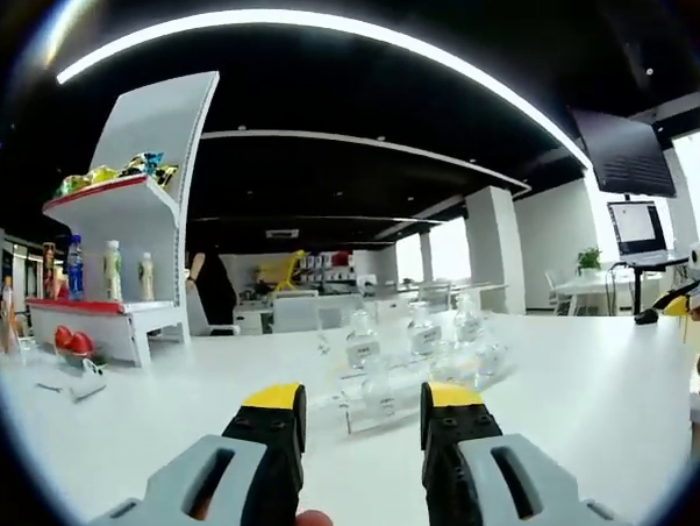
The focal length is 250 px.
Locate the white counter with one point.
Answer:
(563, 389)

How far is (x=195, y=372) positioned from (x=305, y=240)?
5.695 meters

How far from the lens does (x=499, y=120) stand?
2352 mm

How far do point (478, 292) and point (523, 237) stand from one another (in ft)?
8.829

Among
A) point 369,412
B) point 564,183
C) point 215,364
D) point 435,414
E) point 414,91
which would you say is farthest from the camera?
point 564,183

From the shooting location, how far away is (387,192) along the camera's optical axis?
4.446m

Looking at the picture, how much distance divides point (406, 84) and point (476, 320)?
255.2 centimetres

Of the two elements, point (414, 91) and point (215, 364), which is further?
point (414, 91)

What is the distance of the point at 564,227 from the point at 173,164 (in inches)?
220.56

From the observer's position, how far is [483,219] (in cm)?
406.1

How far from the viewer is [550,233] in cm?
377.3

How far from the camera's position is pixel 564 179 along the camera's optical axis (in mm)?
3350

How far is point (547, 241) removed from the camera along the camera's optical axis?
3862mm

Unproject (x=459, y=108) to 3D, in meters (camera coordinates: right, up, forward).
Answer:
(1.281, 1.839, 2.289)

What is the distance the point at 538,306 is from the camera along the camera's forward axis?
4.041m

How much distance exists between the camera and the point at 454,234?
17.309ft

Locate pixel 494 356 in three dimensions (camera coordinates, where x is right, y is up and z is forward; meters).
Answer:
(0.255, -0.167, 0.359)
